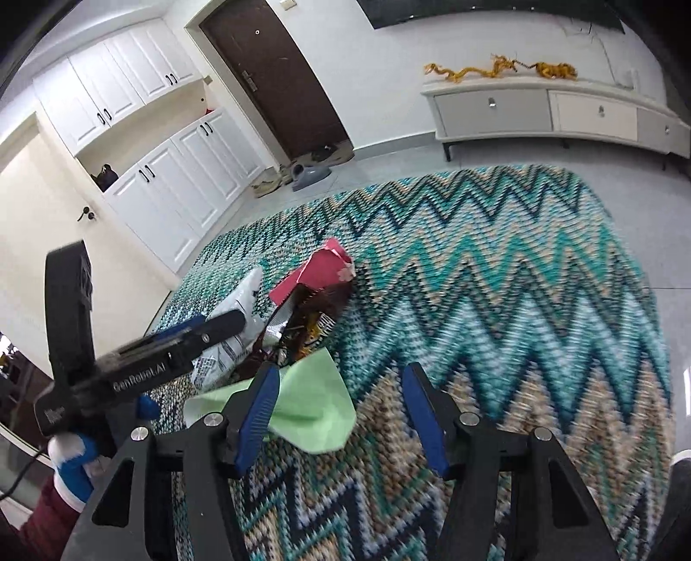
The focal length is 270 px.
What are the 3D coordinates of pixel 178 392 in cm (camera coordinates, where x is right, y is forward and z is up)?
(-17.4, 23.1, -9.8)

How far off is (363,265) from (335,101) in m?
1.667

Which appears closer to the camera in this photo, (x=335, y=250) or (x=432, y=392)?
(x=432, y=392)

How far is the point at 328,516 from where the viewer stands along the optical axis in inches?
4.38

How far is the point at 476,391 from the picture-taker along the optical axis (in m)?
0.122

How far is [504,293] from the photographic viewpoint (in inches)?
5.75

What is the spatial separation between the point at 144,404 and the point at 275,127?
2729 mm

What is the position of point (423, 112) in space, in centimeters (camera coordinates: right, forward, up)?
(48.1, 122.2, 110.8)

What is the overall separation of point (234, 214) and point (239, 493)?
2315 mm

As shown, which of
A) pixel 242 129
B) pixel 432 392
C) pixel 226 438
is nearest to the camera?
pixel 226 438

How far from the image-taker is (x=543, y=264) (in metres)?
0.141

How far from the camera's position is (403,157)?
1424 millimetres

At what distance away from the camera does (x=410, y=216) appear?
23.4cm

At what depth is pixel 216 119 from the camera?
1.773m

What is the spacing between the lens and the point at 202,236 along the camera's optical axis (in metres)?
1.835

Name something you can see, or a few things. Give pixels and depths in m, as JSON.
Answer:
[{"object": "brown door", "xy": [277, 82], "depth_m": 1.723}, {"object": "green paper", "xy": [311, 410], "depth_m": 0.120}, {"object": "white bag", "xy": [242, 302], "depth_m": 0.193}, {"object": "rug", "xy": [497, 302], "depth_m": 0.145}, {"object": "red carton", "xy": [320, 272], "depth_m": 0.181}]

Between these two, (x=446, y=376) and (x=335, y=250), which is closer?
(x=446, y=376)

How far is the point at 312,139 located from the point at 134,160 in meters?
1.613
